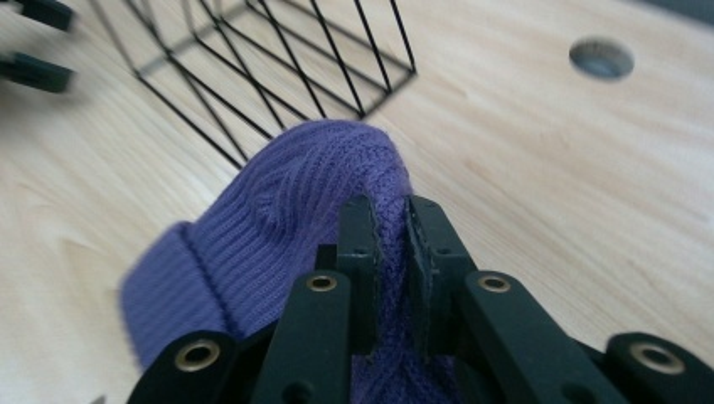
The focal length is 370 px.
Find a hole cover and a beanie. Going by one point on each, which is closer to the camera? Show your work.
Hole cover: at (602, 58), depth ~ 30.1 cm
Beanie: at (287, 202), depth ~ 16.2 cm
Comparison: 16.2 < 30.1
Closer to the camera: beanie
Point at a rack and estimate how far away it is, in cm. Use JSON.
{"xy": [278, 58], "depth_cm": 32.3}
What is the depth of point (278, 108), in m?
0.296
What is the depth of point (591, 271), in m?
0.219
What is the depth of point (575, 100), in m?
0.281
